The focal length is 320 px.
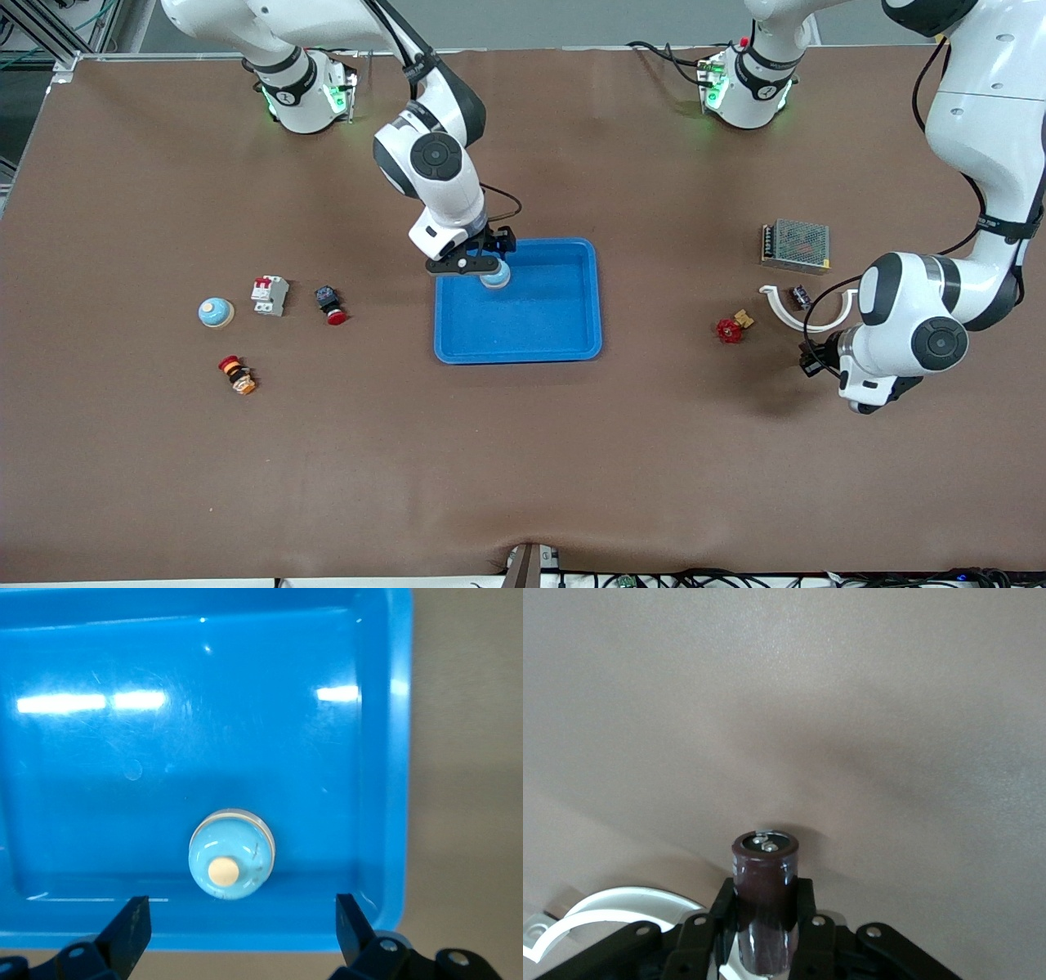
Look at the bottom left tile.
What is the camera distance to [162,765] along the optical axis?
0.242m

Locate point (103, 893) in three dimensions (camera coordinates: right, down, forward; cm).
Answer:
(-13.3, 9.0, 26.0)

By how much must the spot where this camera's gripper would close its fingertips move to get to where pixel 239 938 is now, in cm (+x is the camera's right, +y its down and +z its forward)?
(-0.6, 5.2, 6.6)

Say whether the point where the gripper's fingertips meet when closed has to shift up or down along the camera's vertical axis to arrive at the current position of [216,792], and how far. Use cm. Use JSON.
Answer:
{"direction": "up", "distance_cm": 5.4}

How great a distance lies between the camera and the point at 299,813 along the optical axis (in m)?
0.241

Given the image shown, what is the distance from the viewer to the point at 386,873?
0.214 meters

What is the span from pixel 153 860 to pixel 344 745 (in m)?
0.174

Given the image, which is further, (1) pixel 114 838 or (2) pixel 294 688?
(1) pixel 114 838

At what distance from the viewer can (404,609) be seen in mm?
190

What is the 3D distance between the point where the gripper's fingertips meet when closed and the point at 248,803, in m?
0.092

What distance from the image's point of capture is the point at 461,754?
0.229 meters

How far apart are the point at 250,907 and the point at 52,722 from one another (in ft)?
0.688

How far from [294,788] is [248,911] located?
4.03 inches

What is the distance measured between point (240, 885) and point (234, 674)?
14.9cm

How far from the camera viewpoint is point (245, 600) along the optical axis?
210 millimetres

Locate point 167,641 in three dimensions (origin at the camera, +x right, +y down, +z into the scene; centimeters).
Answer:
(-6.9, -10.4, 22.7)

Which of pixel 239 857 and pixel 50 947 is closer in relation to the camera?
pixel 239 857

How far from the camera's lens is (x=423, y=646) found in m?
0.220

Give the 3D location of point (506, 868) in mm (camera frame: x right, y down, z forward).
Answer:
(186, 64, 239)

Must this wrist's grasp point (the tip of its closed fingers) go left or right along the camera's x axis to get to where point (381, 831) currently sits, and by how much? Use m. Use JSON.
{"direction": "right", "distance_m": 0.091}

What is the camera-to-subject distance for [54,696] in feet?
0.779

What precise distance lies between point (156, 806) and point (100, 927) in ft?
0.335

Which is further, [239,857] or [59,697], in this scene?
[59,697]

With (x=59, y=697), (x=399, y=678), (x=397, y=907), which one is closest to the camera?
(x=399, y=678)

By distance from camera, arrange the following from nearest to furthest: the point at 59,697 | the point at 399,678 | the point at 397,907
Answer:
the point at 399,678
the point at 397,907
the point at 59,697

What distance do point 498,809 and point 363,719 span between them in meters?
0.123

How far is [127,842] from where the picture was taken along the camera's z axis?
253 mm
